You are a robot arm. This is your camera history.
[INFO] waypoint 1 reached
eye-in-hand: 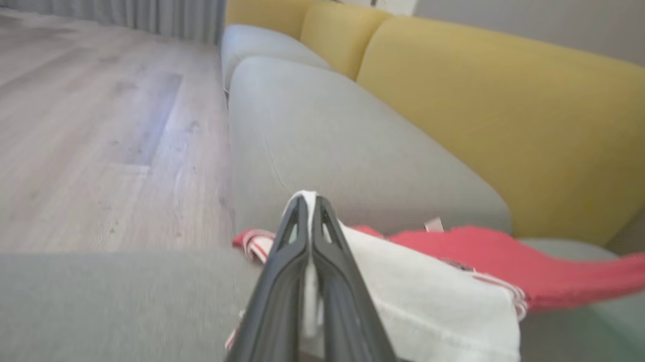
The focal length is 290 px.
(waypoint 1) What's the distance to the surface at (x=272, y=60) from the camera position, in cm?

124 centimetres.

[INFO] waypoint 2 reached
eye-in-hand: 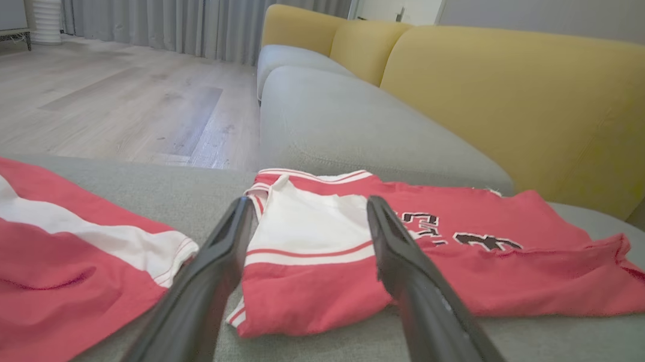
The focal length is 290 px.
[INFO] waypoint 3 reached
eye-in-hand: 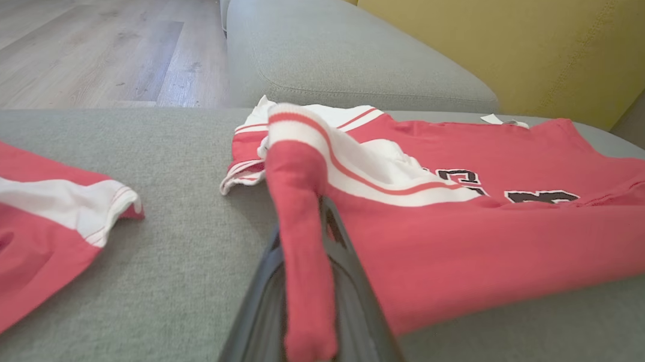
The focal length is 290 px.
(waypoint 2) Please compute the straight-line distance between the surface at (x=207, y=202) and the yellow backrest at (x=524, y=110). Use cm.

80 centimetres.

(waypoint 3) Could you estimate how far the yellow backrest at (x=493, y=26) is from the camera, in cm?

73 centimetres.

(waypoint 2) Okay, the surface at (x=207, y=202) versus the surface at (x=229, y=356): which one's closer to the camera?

The surface at (x=229, y=356).

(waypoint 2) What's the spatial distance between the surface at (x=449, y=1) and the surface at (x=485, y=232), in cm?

173 centimetres.

